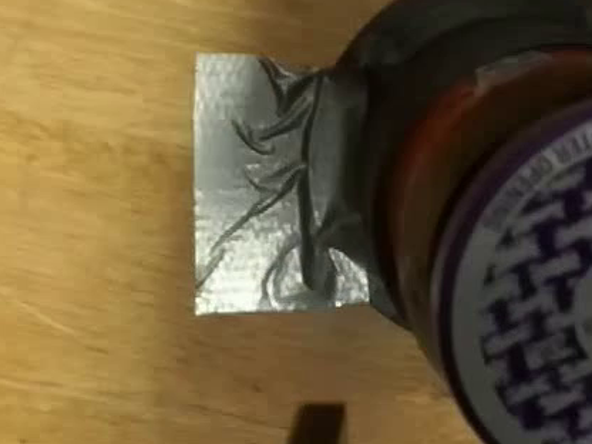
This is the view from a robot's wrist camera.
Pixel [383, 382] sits 30.4cm from the camera.
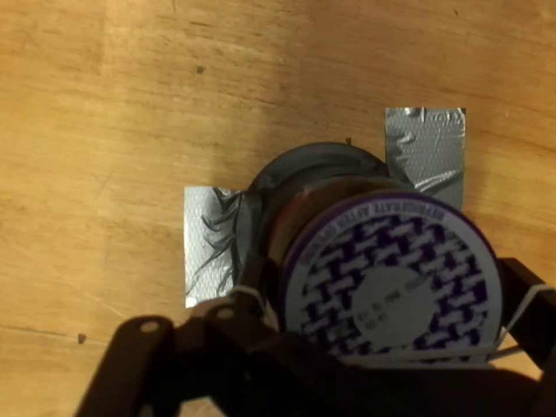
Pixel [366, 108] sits 24.7cm from the camera.
